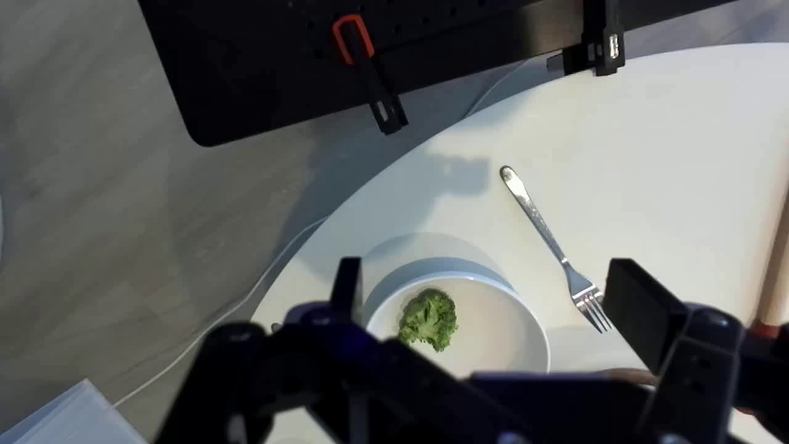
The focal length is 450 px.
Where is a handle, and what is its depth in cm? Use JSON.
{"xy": [508, 173], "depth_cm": 43.7}
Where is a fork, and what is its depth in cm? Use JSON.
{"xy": [584, 291], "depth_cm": 46.2}
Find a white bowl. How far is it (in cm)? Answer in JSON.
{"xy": [500, 341], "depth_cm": 47.6}
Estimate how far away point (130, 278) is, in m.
1.336
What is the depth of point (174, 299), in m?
1.344
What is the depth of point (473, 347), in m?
0.484
